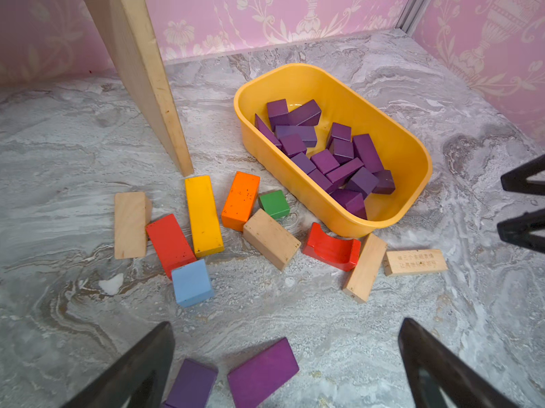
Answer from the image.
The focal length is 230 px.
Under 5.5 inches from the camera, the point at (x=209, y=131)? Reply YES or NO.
NO
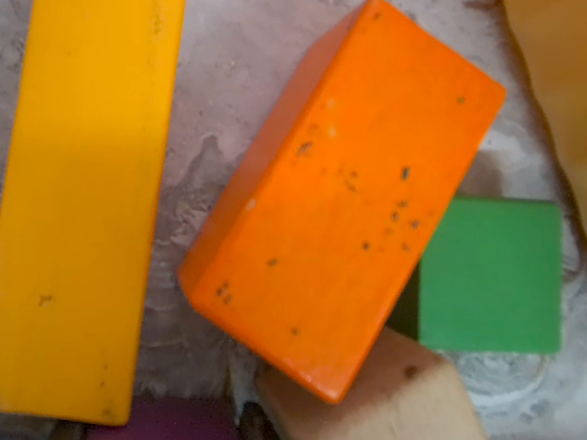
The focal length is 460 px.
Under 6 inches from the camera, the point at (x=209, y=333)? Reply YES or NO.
YES
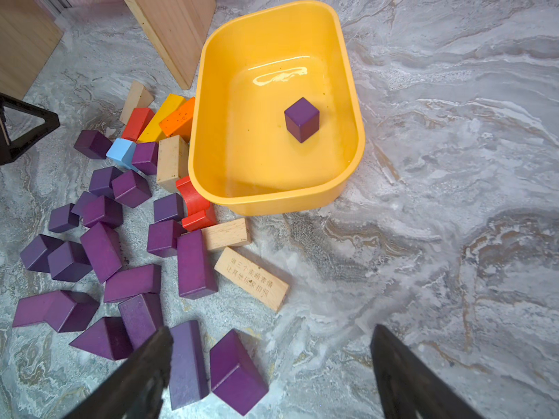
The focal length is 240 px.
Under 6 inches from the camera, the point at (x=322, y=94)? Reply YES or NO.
NO
